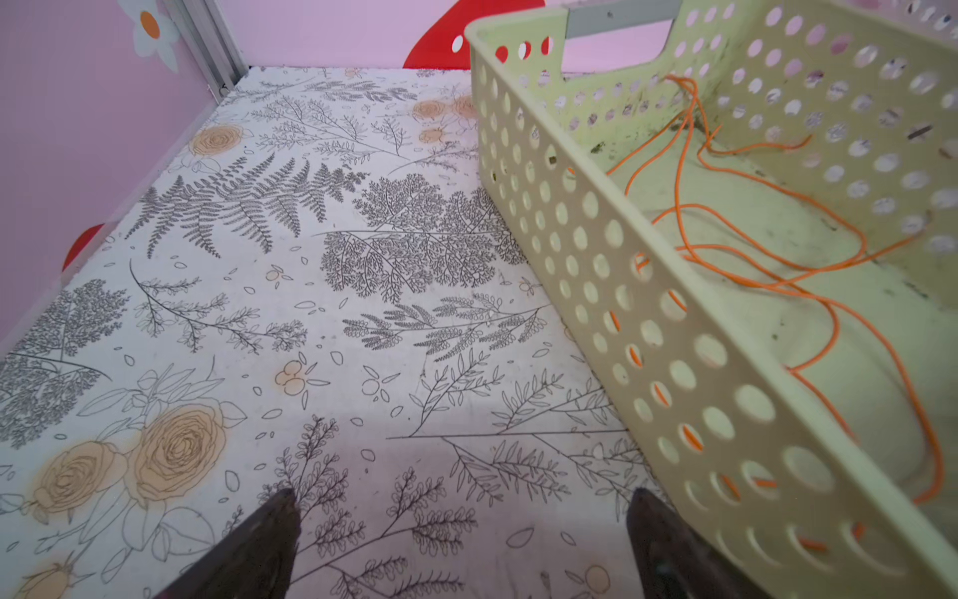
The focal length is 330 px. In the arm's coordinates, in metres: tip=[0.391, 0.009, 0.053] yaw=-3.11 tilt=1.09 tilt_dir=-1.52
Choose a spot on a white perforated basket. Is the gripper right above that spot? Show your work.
White perforated basket: at (823, 80)
Where the gripper would land: (466, 524)
Gap right in the image: about 0.215 m
Gap up in the image: about 0.202 m
Image right, in the arm's axes = (cos(yaw), sin(yaw)) = (cos(-3.11), sin(-3.11)) = (-1.000, -0.032)
Image up, in the arm's axes = (-sin(yaw), cos(yaw)) = (0.032, -1.000)
Move = gap right * image right + gap up * image up = 0.215 * (-1.000, -0.032) + 0.202 * (0.032, -1.000) = (-0.209, -0.209) m
Goal = tip + move = (0.391, 0.009) + (-0.209, -0.209) = (0.182, -0.200) m
Length of the move = sqrt((-0.209)^2 + (-0.209)^2) = 0.296 m
Lined up (within 0.02 m)? 0.296 >= 0.02, so no
